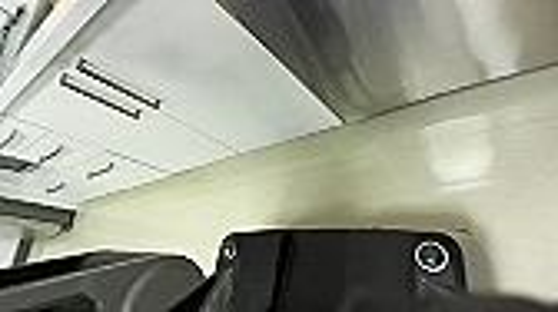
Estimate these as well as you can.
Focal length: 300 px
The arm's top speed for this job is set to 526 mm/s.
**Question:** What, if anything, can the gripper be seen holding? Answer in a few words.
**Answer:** Nothing that can be seen

**Question:** Estimate depth: the surface at [197, 144]. [centimetres]
**Answer:** approximately 122.7 cm

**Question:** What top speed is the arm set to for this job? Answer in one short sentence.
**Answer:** The arm's top speed is set to 526 mm/s.

**Question:** distance from camera to the surface at [18, 111], in centimetres?
**Answer:** approximately 102.8 cm

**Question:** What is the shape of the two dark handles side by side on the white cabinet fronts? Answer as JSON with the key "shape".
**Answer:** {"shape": "straight bar"}

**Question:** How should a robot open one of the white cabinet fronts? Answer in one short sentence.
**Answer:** Grip its handle firmly and pull slowly and steadily, without scraping the white surface.

**Question:** Could you estimate how far the pale floor at [333, 184] is from the camera, in centimetres?
**Answer:** approximately 107.0 cm

